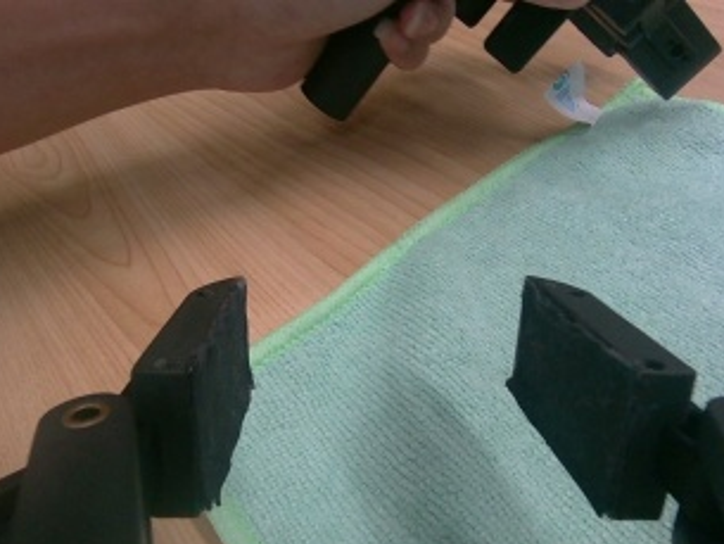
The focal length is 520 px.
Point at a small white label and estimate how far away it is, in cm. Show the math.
Pixel: (563, 96)
Endpoints: (561, 78), (598, 115)
Size in the image = sqrt((598 - 561)**2 + (115 - 78)**2) = 52 px
True size ~ 2.3 cm
Depth = focal length * true size / size in the image = 520 * 2.3 / 52 = 23.0 cm
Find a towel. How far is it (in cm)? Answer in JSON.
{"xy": [670, 207], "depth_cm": 18.7}
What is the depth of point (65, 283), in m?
0.187
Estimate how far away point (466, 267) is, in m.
0.177
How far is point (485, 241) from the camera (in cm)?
18.4
